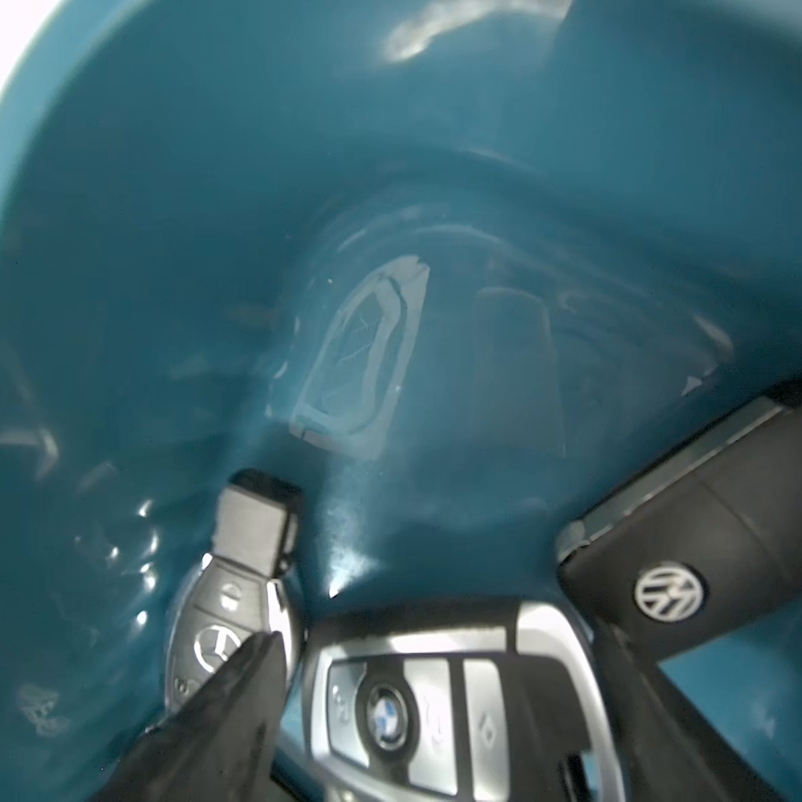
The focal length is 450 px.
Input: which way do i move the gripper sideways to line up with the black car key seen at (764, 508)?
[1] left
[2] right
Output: [2]
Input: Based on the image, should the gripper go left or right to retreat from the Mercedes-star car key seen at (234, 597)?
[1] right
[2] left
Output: [1]
